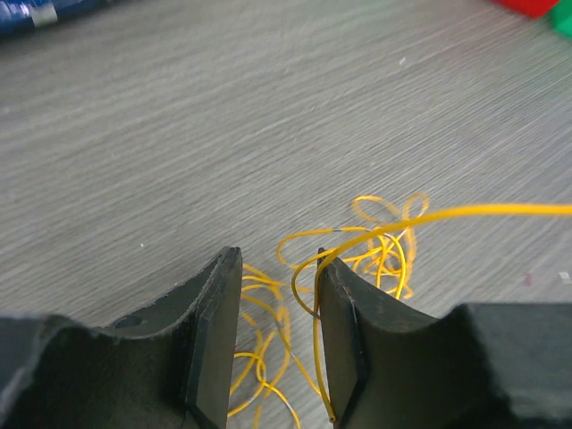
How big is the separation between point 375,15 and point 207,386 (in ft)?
0.909

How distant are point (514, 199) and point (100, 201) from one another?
0.270 metres

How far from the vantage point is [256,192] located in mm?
199

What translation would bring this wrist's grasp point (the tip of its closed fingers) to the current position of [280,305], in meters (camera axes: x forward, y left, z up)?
(0.037, 0.000, -0.029)

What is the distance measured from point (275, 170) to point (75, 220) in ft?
0.352

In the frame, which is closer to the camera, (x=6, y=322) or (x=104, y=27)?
(x=6, y=322)

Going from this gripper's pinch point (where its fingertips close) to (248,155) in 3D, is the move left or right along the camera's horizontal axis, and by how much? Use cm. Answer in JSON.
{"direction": "left", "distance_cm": 1.9}

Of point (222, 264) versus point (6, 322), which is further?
point (222, 264)

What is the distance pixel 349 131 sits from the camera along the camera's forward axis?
0.228 m

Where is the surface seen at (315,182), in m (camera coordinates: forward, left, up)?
(0.211, -0.017, 0.020)

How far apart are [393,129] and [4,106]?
22.4 centimetres

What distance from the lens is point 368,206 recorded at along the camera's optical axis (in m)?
0.217

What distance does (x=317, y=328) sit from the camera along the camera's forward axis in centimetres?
18.8

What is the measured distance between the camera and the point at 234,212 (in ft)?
0.632

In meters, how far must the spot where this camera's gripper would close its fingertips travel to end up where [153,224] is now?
0.073

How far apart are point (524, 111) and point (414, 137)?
0.376ft

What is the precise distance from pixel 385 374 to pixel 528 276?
0.773ft

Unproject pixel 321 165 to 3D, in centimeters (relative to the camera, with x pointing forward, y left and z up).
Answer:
(21.5, -2.1, 3.1)

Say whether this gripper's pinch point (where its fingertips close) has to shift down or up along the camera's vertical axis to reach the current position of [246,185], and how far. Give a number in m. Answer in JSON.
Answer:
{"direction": "up", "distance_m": 0.036}

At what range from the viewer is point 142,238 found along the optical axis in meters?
0.176

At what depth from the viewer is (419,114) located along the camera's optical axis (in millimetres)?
248

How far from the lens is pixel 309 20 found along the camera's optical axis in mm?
244

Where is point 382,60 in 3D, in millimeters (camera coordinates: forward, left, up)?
(253, -70, 113)

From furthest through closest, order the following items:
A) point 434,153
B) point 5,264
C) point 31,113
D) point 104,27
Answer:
point 434,153 > point 104,27 > point 31,113 > point 5,264

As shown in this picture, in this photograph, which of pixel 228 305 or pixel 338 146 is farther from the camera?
pixel 338 146

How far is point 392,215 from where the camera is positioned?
0.721 feet

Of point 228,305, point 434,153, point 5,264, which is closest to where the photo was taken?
point 228,305
